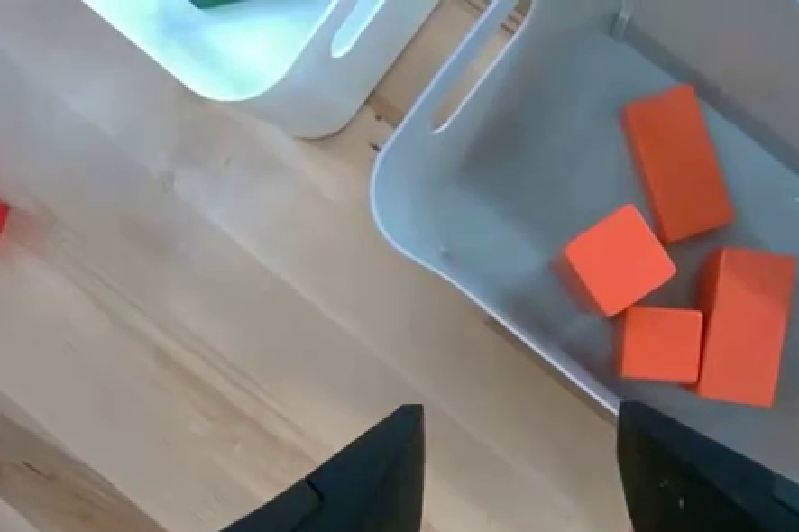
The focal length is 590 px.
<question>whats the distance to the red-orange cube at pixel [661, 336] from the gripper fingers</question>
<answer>5.5 inches</answer>
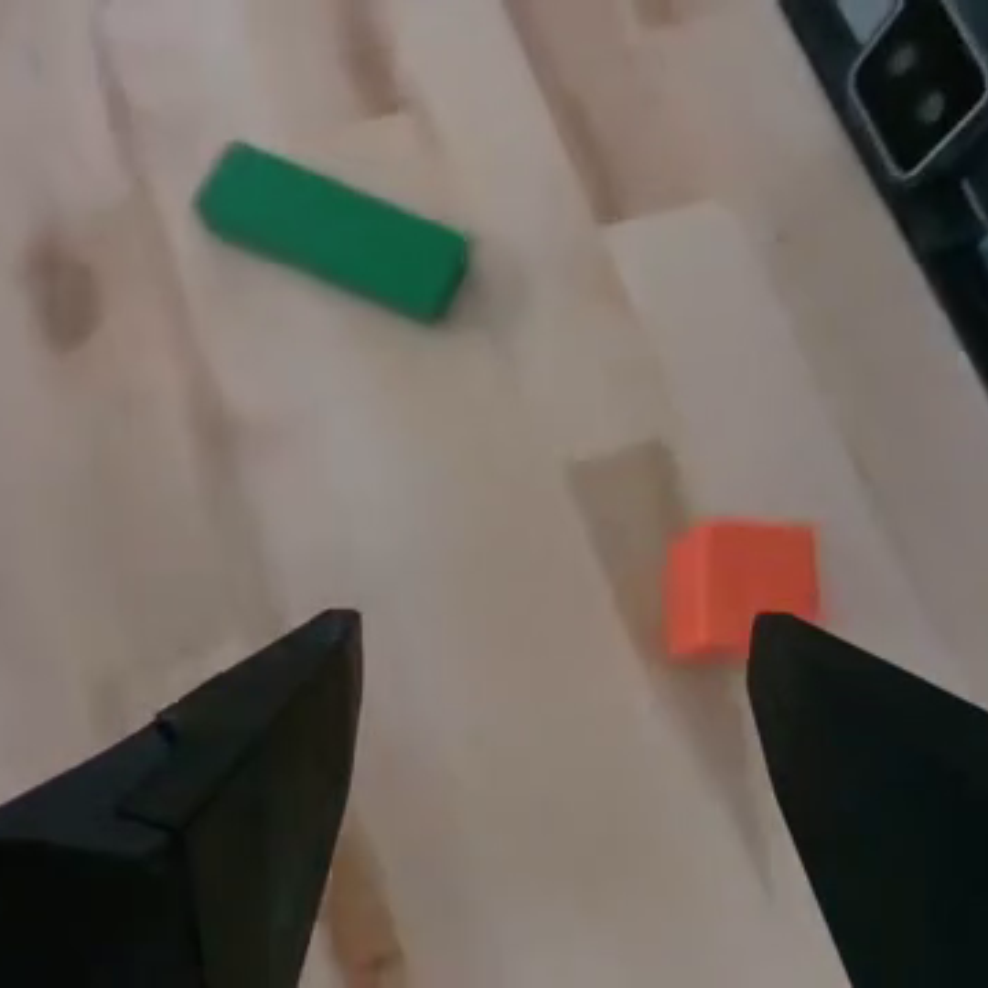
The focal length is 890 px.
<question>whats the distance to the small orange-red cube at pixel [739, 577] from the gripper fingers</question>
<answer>4.5 inches</answer>
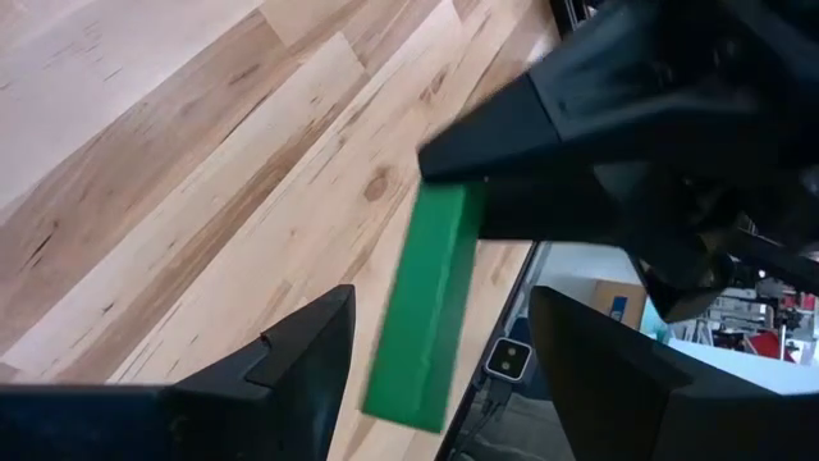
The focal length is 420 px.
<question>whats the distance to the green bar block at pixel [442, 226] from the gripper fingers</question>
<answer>0.8 inches</answer>
